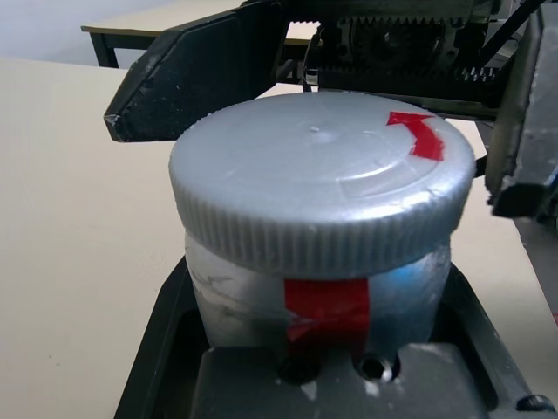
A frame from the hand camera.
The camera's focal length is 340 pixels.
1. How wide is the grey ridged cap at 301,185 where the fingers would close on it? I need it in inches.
About 2.1 inches, judging by the image.
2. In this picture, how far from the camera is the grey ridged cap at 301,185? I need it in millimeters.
Its depth is about 59 millimeters.
